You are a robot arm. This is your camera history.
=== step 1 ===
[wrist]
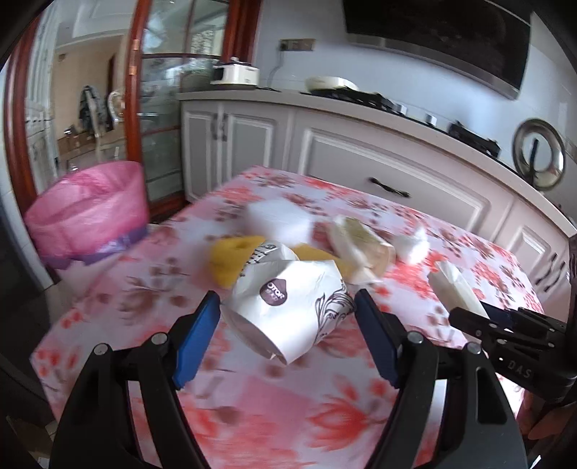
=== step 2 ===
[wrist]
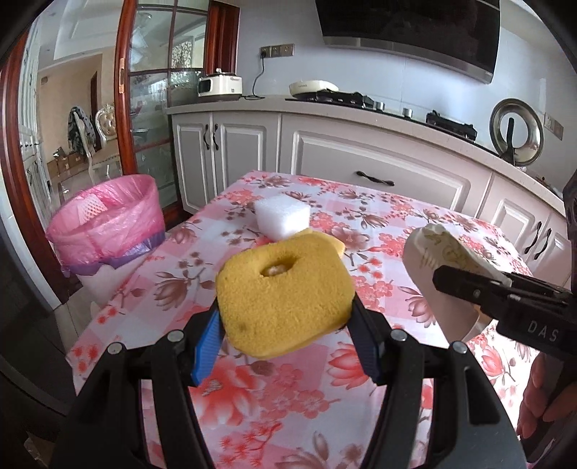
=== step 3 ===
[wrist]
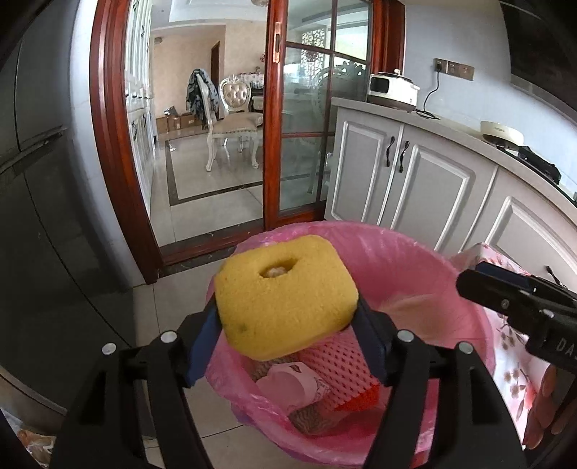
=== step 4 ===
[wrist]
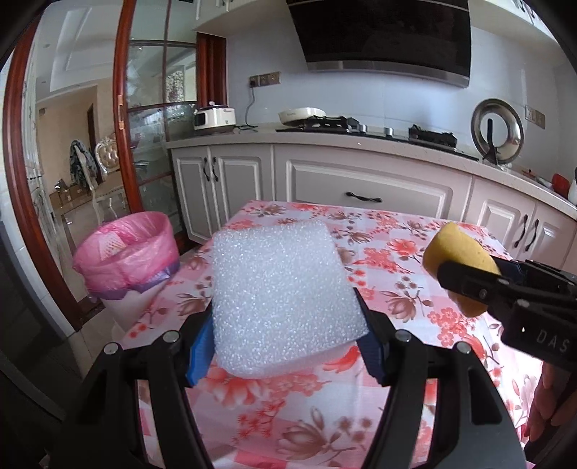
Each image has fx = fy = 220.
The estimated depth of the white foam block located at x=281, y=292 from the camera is 8.8 cm.
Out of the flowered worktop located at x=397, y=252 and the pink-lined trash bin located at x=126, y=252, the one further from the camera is the flowered worktop.
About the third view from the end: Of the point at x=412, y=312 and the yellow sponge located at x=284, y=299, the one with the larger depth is the point at x=412, y=312.
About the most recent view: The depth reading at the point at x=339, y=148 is 69.5 cm.
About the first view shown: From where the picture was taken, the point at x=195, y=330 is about 8.3 cm away.
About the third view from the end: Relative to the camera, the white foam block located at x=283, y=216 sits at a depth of 30.8 cm.
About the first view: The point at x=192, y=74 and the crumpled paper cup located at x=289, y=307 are 157.4 cm apart.
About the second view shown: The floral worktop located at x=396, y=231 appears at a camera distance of 38.8 cm.
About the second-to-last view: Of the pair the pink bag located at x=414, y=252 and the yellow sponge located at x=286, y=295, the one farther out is the pink bag.
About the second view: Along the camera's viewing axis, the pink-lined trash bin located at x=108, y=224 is 23.0 cm out.
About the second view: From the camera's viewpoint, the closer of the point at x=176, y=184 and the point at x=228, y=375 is the point at x=228, y=375.
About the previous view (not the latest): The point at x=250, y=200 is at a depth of 169.6 cm.
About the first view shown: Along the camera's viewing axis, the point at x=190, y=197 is 130.1 cm out.
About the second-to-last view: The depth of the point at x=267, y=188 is 115.8 cm.
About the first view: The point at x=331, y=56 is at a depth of 92.5 cm.
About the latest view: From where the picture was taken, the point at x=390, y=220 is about 55.7 cm away.
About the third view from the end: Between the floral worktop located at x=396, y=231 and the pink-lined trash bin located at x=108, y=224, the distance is 48.1 cm.
